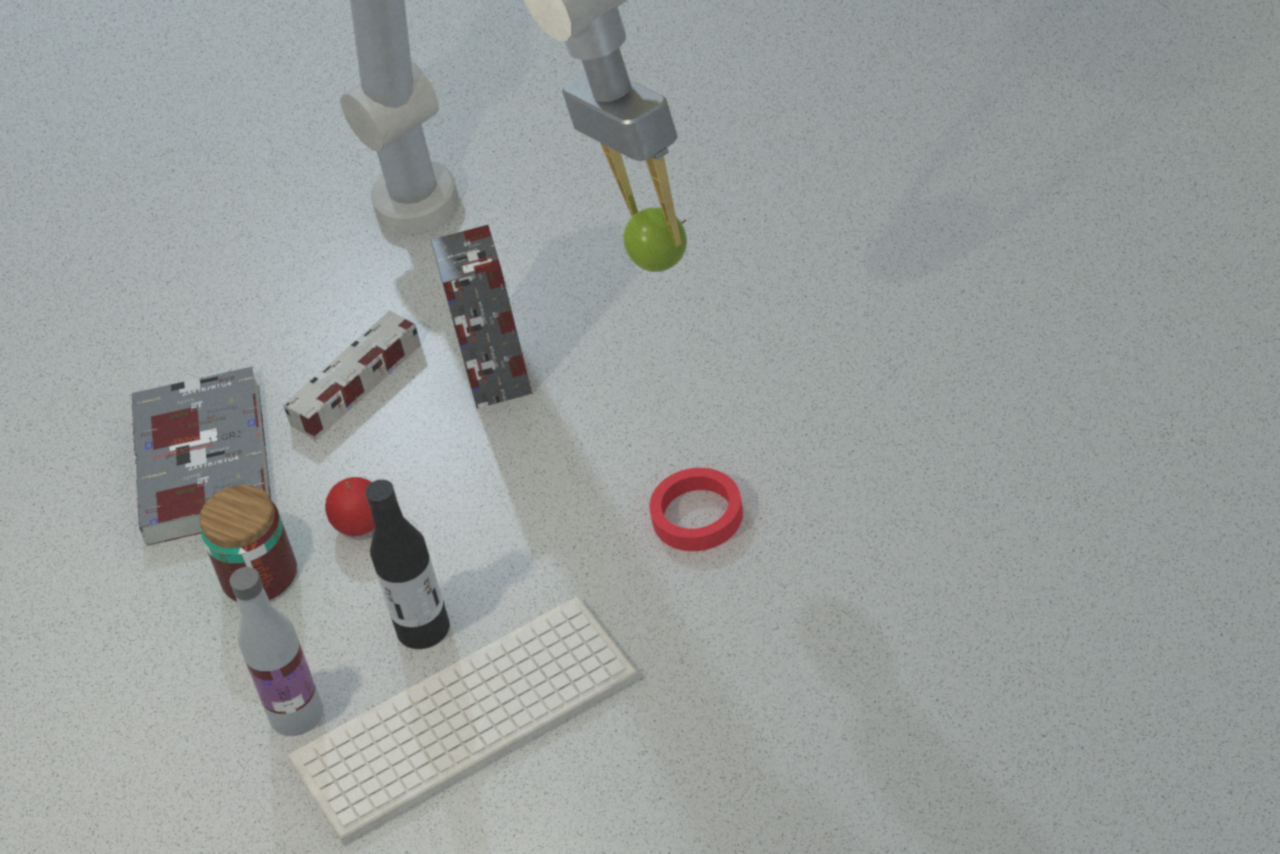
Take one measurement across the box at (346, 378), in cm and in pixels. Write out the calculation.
Actual size ≈ 19.1 cm
Opposite edges: (293, 427), (411, 322)
Size in pixels = √((411 - 293)² + (427 - 322)²) = 158 px
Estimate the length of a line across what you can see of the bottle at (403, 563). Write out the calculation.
Actual size ≈ 5.8 cm
Opposite edges: (376, 572), (429, 555)
Size in pixels = √((429 - 376)² + (572 - 555)²) = 56 px
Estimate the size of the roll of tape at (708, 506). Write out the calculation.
Actual size ≈ 10.1 cm
Opposite edges: (651, 516), (741, 501)
Size in pixels = √((741 - 651)² + (516 - 501)²) = 91 px
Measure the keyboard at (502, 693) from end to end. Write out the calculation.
Actual size ≈ 35.7 cm
Opposite edges: (314, 799), (608, 635)
Size in pixels = √((608 - 314)² + (799 - 635)²) = 337 px
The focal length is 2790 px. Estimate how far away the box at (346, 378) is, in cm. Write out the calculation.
Depth = focal length · actual size / size in pixels = 2790 · 19.1 / 158 = 337.3 cm
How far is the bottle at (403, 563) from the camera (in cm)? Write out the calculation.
Depth = focal length · actual size / size in pixels = 2790 · 5.8 / 56 = 289.0 cm
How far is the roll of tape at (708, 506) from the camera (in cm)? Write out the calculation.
Depth = focal length · actual size / size in pixels = 2790 · 10.1 / 91 = 309.7 cm
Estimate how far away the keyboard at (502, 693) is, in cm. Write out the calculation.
Depth = focal length · actual size / size in pixels = 2790 · 35.7 / 337 = 295.6 cm
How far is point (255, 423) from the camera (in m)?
3.26
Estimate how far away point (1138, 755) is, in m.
2.82
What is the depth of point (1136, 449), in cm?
308.9
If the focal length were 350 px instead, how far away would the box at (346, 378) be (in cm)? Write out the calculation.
Depth = focal length · actual size / size in pixels = 350 · 19.1 / 158 = 42.3 cm
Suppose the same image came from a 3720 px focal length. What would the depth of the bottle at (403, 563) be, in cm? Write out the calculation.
Depth = focal length · actual size / size in pixels = 3720 · 5.8 / 56 = 385.3 cm
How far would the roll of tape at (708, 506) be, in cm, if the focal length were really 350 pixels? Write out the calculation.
Depth = focal length · actual size / size in pixels = 350 · 10.1 / 91 = 38.8 cm
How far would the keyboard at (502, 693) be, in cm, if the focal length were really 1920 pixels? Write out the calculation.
Depth = focal length · actual size / size in pixels = 1920 · 35.7 / 337 = 203.4 cm
